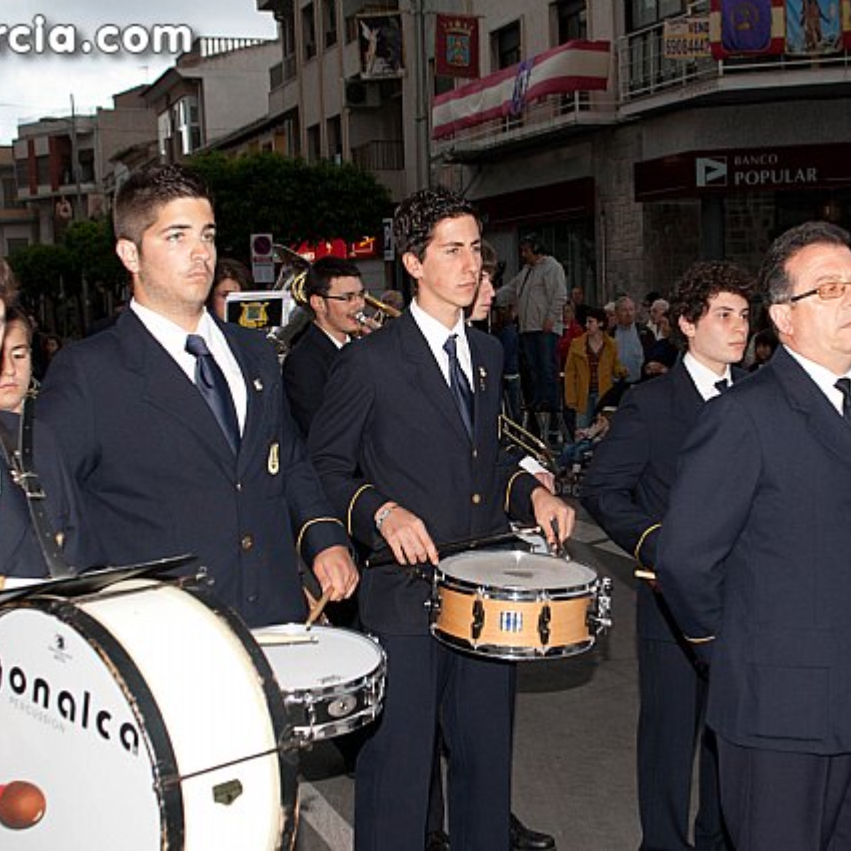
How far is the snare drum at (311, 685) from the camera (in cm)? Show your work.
Edge pixels: (265, 656), (386, 656)
Physical span ≈ 28.8 cm
Span in pixels = 386 − 265 = 121 px
Focal length ≈ 1430 px
Depth = focal length × physical span ÷ span in pixels = 1430 × 28.8 ÷ 121 = 340.4 cm
